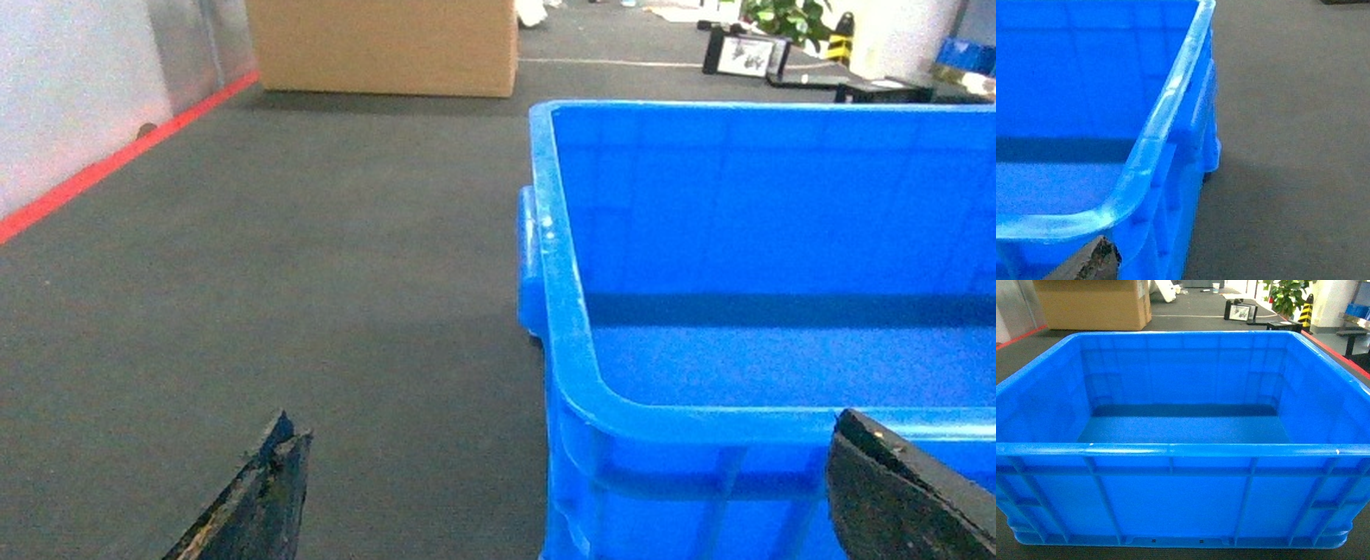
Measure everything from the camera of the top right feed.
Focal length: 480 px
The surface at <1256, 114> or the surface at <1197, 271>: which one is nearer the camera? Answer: the surface at <1197, 271>
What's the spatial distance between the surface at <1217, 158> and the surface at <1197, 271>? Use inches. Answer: 5.7 in
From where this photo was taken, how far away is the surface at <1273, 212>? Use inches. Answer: 17.7 in
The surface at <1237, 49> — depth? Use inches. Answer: 33.6 in
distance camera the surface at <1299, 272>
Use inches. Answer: 15.0 in
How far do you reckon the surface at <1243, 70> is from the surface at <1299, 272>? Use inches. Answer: 17.7 in
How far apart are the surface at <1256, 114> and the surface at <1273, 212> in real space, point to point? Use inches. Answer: 8.2 in
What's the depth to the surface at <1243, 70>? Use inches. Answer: 30.3 in
